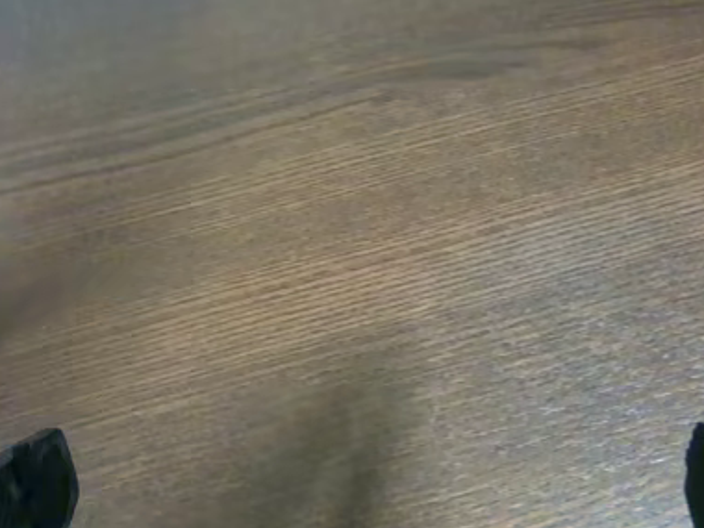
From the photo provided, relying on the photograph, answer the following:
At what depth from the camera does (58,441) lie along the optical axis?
3.76 inches

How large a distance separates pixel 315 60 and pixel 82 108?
10.5 cm

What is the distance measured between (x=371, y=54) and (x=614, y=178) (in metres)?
0.117

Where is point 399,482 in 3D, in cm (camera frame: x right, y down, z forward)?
(1.4, 6.4, 17.8)

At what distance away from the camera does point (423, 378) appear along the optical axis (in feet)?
0.629

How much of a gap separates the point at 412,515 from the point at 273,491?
1.62 inches

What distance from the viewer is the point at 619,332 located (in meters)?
0.193

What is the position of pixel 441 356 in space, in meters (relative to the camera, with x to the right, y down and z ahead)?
(0.029, 0.030, 0.194)

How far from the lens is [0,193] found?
0.800 feet

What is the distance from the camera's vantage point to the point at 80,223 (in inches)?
9.18

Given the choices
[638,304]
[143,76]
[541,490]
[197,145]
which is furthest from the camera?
[143,76]

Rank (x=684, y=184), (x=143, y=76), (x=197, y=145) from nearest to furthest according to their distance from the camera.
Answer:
(x=684, y=184), (x=197, y=145), (x=143, y=76)

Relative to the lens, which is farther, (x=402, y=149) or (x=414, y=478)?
(x=402, y=149)

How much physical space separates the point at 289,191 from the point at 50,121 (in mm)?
117

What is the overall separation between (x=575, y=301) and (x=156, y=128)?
18.0cm

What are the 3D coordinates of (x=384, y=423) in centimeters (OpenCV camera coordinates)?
(1.0, 4.9, 18.6)

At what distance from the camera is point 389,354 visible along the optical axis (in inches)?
7.73

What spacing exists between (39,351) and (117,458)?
50 mm

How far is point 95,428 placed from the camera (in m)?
0.194

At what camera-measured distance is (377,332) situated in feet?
0.659

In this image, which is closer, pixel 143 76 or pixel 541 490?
pixel 541 490

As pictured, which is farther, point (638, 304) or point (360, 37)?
point (360, 37)

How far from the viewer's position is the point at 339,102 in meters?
0.251
